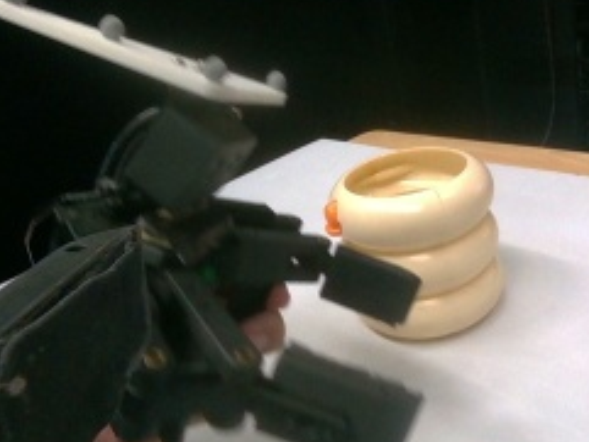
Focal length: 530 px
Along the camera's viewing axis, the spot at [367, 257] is 9.1 inches out.
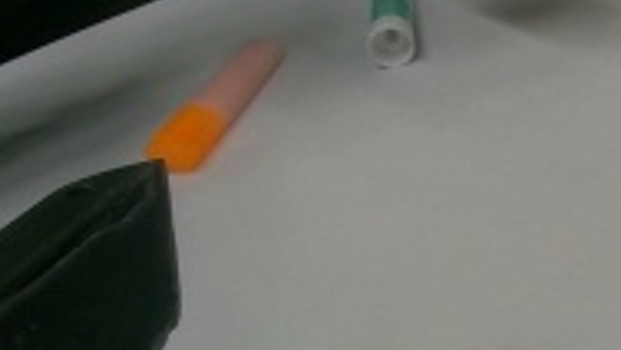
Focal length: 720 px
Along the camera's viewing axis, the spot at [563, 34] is 14.1 inches out.
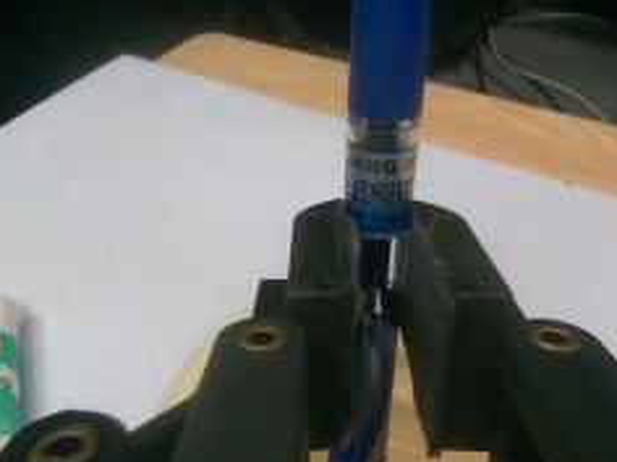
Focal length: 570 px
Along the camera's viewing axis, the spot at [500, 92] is 59.5 inches out.
